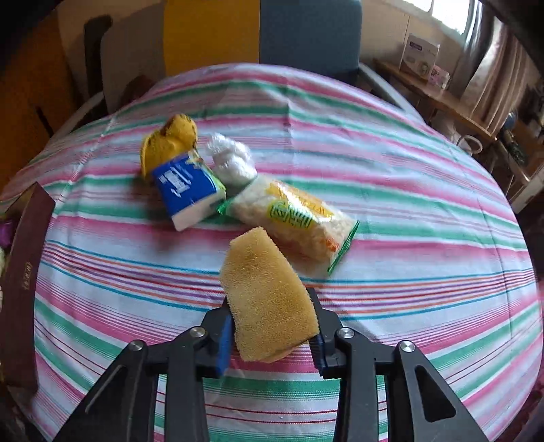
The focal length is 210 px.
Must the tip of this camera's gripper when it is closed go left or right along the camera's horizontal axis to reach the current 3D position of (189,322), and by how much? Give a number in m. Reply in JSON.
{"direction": "left", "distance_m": 0.063}

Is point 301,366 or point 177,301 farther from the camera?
point 177,301

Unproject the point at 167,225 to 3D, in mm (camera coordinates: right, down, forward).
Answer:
(-99, -11, 181)

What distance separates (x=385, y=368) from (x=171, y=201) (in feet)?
0.608

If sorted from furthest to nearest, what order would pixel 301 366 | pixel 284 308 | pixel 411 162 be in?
pixel 411 162 → pixel 301 366 → pixel 284 308

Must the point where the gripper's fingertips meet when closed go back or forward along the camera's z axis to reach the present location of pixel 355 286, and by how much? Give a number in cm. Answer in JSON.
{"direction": "forward", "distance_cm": 3.0}

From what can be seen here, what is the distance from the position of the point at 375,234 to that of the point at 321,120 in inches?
7.55

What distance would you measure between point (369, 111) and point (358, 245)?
0.263 meters

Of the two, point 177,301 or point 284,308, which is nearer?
point 284,308

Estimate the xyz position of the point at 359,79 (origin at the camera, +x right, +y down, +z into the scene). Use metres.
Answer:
(0.338, -0.605, 0.572)

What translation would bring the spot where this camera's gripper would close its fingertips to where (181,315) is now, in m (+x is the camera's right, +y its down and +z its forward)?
(-0.070, 0.023, 0.014)

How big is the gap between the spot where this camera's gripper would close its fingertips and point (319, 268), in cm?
5.4

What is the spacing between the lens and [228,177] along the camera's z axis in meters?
0.183

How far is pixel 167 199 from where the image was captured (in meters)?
0.164

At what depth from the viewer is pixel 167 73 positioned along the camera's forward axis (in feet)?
1.879

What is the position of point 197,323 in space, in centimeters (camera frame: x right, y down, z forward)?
(-5.5, 6.5, 14.1)

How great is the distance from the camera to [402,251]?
17.5 centimetres

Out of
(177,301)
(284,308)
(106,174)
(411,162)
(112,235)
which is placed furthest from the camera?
(411,162)

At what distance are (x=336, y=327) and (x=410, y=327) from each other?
0.114 metres

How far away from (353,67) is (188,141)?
0.770m

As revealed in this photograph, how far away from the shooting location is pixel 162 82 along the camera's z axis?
1.033 feet

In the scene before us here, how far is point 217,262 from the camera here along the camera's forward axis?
166 mm

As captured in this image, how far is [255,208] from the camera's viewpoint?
6.53 inches

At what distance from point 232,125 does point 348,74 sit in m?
0.677

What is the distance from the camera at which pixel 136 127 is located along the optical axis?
26.9 cm

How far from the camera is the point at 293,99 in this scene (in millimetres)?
267

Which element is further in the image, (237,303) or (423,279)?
(423,279)
